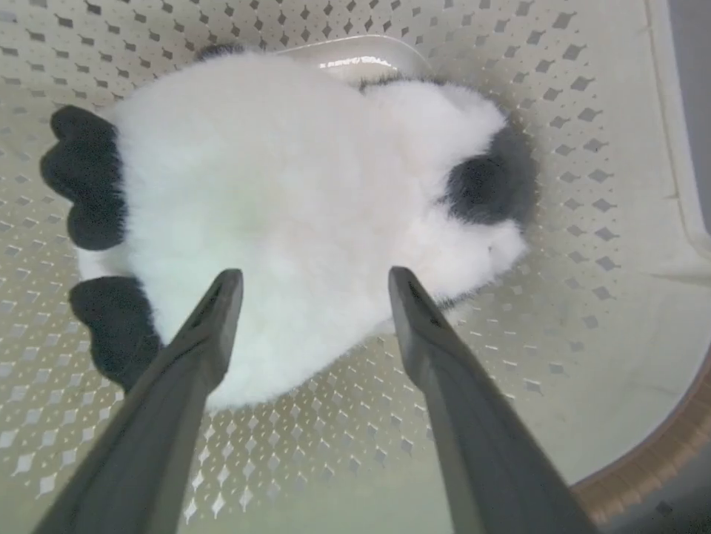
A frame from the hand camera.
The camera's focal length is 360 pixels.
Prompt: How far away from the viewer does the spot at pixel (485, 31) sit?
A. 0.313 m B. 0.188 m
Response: B.

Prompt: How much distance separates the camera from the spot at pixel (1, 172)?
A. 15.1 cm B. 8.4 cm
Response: A.

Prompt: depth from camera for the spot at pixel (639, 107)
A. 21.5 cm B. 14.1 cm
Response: B.

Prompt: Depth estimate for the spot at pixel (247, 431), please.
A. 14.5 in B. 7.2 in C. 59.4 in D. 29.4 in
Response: B.

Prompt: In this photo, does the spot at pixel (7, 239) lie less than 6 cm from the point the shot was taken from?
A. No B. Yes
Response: A.

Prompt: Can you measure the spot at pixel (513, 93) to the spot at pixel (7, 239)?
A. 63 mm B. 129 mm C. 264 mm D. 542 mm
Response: C.

